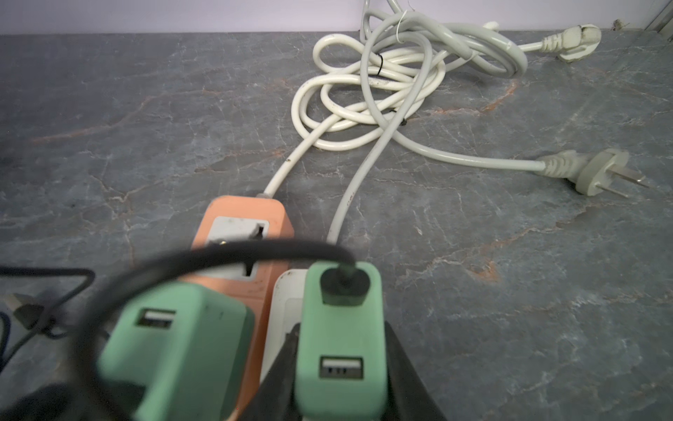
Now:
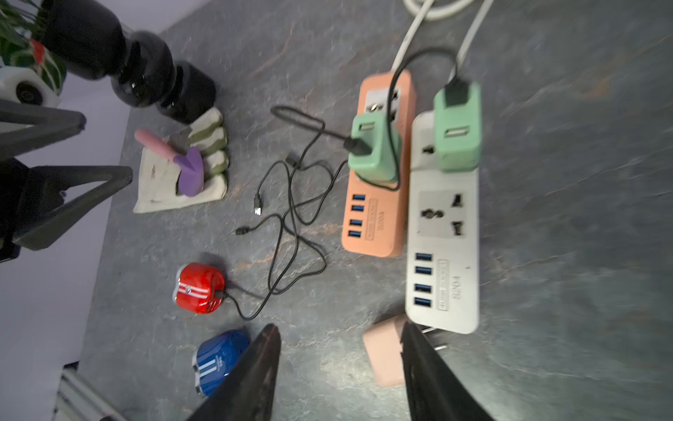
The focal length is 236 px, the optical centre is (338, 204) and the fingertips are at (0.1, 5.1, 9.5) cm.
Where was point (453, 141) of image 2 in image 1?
[333, 390]
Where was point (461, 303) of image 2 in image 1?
out of view
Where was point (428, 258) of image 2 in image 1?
out of view
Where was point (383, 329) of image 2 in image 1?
out of view
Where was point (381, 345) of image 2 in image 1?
out of view
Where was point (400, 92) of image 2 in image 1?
[267, 229]
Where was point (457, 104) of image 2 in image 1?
[344, 300]
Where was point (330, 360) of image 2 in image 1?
out of view
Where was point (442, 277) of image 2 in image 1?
out of view
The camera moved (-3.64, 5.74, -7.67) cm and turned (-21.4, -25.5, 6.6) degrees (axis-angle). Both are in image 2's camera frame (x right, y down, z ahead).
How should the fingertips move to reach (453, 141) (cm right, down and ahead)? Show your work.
Match in image 1: (333, 390)
Lens distortion: small
Without the rotation = (333, 390) rotated by (21.4, 25.5, -6.6) degrees = (451, 280)
Shift in y = 280 − 141 = 139 px
Pixels from centre = 280 − 204 = 76 px
Depth = (focal length × move down − pixels from centre × move ahead) / shift = (236 × 5.74 − 76 × (-7.67)) / 139 = (1354.64 − (-582.92)) / 139 = 1937.56 / 139 = 13.9 cm
Right of the camera ≈ 6.8 cm
Down from the camera ≈ -3.4 cm
From the fingertips = (right, down, depth) − fingertips = (6.8, -3.4, 13.9) − (0.1, 5.1, 9.5) = (6.7, -8.5, 4.4) cm
Is that point where the fingertips would close? no
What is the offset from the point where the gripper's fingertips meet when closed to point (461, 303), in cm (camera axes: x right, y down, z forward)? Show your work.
Match in image 1: out of view, so can't triangulate
Depth ≈ 16.8 cm
Right of the camera ≈ 8.8 cm
Down from the camera ≈ 6.6 cm
From the fingertips = (right, down, depth) − fingertips = (8.8, 6.6, 16.8) − (0.1, 5.1, 9.5) = (8.7, 1.5, 7.3) cm
Is that point where the fingertips would close? no
